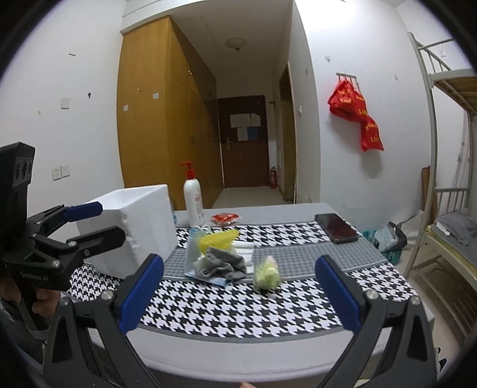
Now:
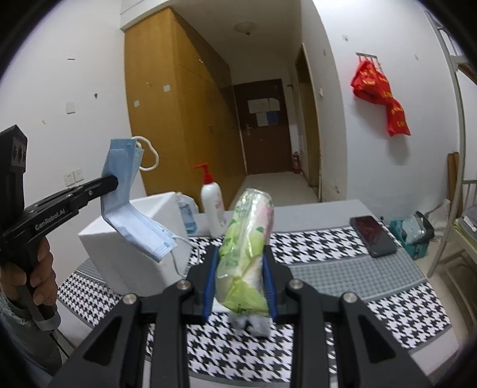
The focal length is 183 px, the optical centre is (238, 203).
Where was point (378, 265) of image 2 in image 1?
[339, 249]
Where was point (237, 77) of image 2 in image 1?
[222, 91]
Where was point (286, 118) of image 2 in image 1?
[266, 133]
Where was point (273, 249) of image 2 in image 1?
[244, 236]
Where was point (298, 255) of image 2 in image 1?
[266, 241]
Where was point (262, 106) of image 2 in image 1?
[243, 121]
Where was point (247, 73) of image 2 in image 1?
[232, 88]
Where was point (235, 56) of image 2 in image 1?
[222, 70]
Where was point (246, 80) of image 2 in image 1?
[231, 95]
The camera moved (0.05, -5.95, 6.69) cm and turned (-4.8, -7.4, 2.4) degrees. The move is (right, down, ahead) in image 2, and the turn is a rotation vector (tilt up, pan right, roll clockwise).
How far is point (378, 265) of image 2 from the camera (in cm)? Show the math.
In image 1: (339, 249)
Lens distortion: too large to triangulate
Estimated depth ≈ 27.4 cm
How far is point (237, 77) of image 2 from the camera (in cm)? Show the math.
In image 1: (222, 91)
Lens distortion: too large to triangulate
Estimated depth ≈ 324.6 cm
